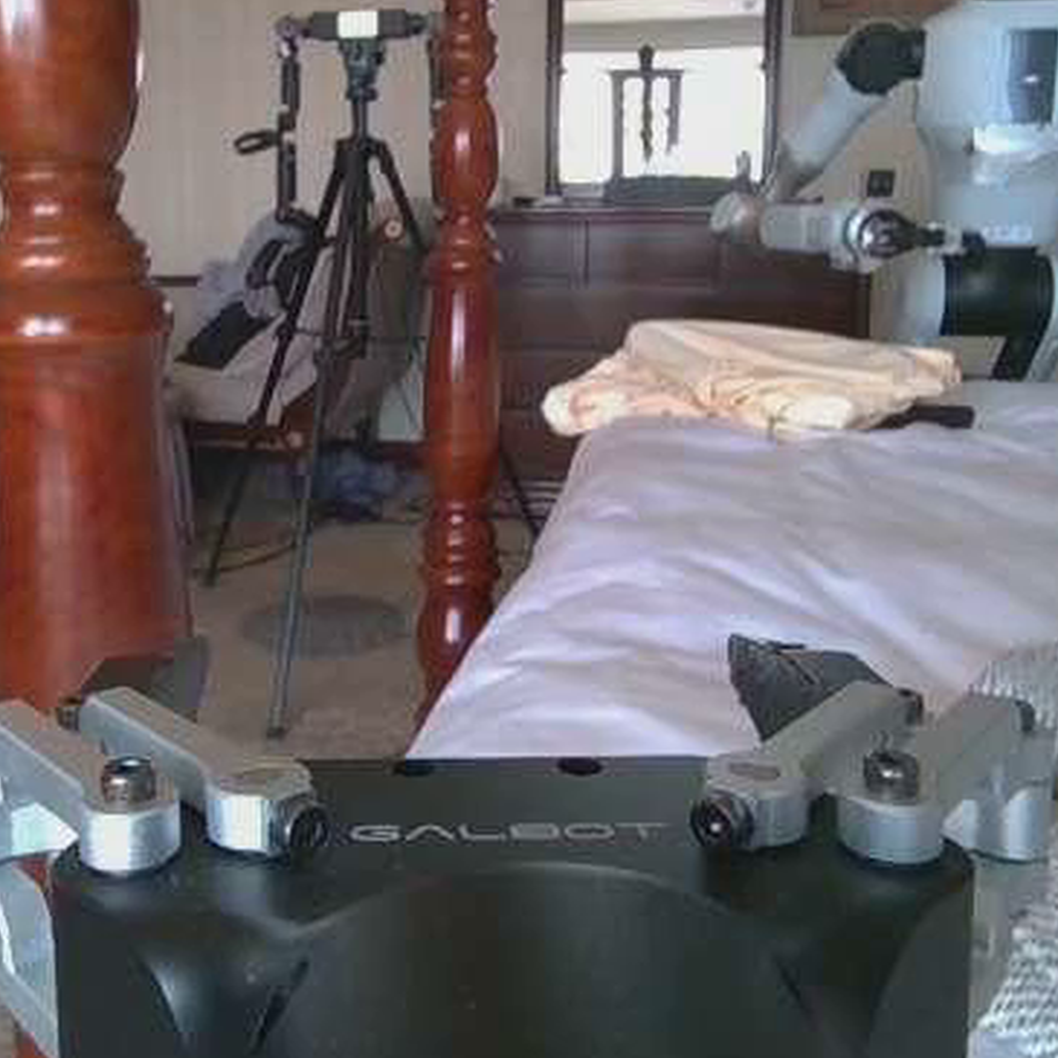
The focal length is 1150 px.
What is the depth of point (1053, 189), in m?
1.753
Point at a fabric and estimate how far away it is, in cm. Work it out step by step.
Location: (775, 381)
Edge pixels: (581, 378), (957, 378)
Size in pixels = 957 − 581 = 376 px
Real size ≈ 46.8 cm
Distance from the camera = focal length × real size / size in pixels = 1150 × 46.8 / 376 = 143.1 cm
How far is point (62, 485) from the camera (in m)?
0.500
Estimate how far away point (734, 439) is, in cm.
125.5
